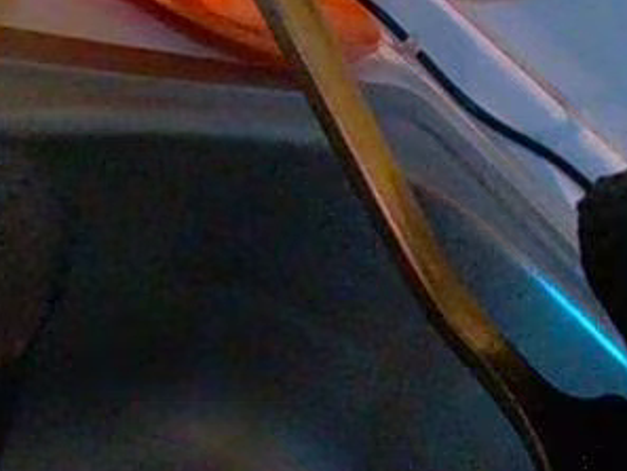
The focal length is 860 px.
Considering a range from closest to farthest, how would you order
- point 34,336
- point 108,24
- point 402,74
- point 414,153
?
point 34,336
point 108,24
point 414,153
point 402,74

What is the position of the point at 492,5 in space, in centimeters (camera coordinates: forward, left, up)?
(46.3, -10.0, 12.8)

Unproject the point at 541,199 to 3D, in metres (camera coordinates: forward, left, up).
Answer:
(0.423, -0.112, 0.018)

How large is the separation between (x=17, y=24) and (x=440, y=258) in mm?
187

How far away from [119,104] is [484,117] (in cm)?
26.5

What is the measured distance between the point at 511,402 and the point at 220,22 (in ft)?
0.819

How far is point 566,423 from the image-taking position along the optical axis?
0.092 meters

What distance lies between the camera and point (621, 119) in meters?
0.435

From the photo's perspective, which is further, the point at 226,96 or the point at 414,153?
the point at 414,153

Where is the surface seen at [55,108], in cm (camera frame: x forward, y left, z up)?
(21.9, 6.8, 3.3)

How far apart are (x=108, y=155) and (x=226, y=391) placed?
16.6 centimetres

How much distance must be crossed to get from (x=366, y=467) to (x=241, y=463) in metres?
0.056

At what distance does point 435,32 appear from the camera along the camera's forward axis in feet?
1.558

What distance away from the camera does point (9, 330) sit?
0.276ft

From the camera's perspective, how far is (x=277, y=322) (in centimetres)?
36.3

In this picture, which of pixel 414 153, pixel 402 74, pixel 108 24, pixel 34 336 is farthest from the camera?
pixel 402 74

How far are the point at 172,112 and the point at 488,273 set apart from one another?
17.1 centimetres

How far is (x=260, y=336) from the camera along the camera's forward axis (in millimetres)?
365

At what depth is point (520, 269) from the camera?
0.370m

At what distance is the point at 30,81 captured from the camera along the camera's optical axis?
21.9cm

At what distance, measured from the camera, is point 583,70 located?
44.1 cm

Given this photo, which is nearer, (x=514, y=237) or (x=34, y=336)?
(x=34, y=336)
